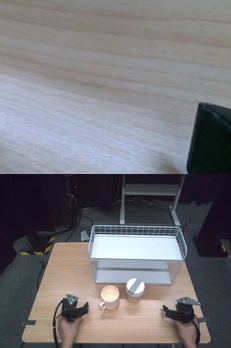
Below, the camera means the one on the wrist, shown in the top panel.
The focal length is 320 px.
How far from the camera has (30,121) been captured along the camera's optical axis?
0.368 feet

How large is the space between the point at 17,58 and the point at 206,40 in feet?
0.261

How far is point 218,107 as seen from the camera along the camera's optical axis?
9.3cm

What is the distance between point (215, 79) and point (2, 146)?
0.282ft

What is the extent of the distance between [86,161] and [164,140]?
0.094ft

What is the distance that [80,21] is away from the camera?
0.142m

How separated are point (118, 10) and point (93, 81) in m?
0.040

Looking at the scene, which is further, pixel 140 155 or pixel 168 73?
pixel 168 73

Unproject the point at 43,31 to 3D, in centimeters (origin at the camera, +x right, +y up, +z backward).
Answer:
(-3.1, 2.4, -13.6)

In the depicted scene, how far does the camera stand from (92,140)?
11.3 cm

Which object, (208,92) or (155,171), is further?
(208,92)

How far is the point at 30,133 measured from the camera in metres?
0.110

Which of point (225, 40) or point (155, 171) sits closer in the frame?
point (155, 171)

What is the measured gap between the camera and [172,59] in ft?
0.454

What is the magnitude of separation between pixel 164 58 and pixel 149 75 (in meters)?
0.011

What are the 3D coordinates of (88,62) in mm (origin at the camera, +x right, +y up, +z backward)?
(-11, 10, -131)

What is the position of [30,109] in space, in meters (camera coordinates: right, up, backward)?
(-0.031, -0.008, -0.115)

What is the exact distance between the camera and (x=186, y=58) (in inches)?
5.52

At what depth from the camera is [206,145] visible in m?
0.091

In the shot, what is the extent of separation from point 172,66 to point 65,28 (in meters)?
0.047

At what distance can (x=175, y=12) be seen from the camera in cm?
15.4
